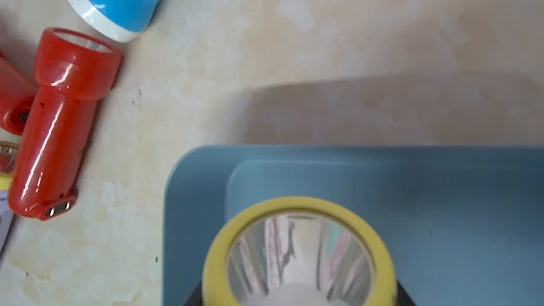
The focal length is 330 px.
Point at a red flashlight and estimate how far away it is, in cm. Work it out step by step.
Position in the image: (78, 62)
Edge pixels: (26, 216), (85, 35)
Apparent size = √((85 − 26)² + (216 − 35)²) = 190 px
True size ≈ 12.3 cm
Depth = focal length × true size / apparent size = 330 × 12.3 / 190 = 21.4 cm
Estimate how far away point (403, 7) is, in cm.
16.7
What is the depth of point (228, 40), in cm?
20.7
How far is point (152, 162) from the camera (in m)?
0.224
